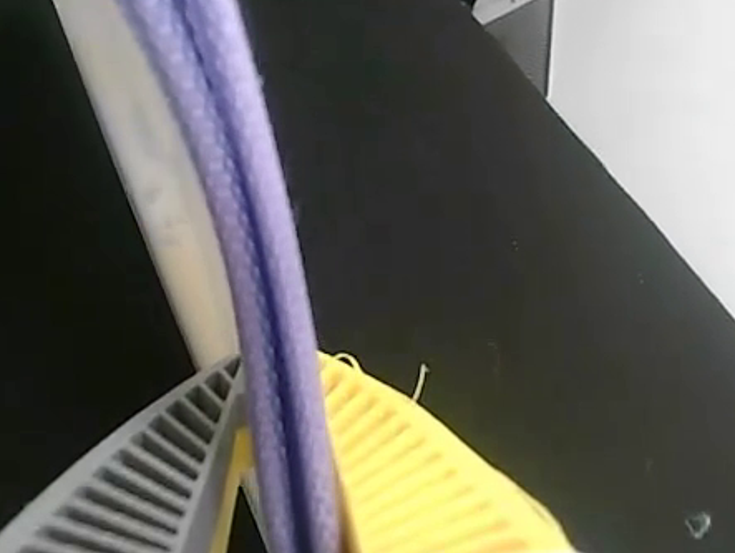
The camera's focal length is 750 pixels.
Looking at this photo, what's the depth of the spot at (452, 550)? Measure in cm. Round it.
Its depth is about 9 centimeters.
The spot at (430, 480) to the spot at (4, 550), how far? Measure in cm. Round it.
Roughly 5 centimeters.
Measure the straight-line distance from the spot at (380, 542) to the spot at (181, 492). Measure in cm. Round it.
Looks like 3 centimeters.
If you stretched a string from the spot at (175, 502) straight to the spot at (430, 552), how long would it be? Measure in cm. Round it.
Best guess: 3 centimeters.
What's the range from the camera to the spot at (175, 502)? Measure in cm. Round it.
The camera is 9 centimeters from the spot at (175, 502).
